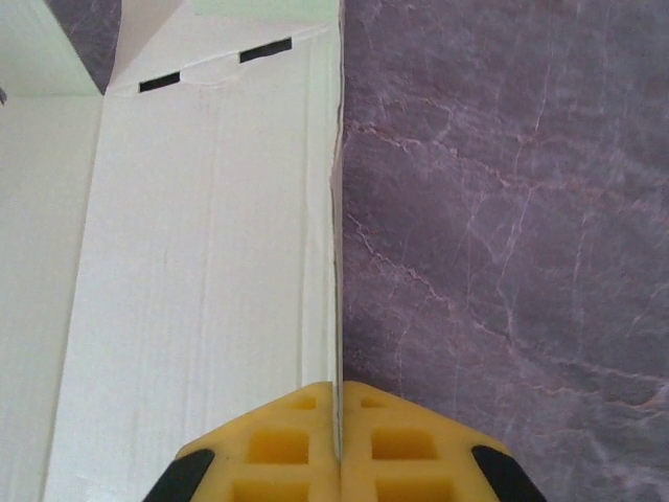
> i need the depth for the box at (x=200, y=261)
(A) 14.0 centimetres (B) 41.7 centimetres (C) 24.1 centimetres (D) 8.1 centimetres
A
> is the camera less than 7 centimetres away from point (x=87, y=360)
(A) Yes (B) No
B
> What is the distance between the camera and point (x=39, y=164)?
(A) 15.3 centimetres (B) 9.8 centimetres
A
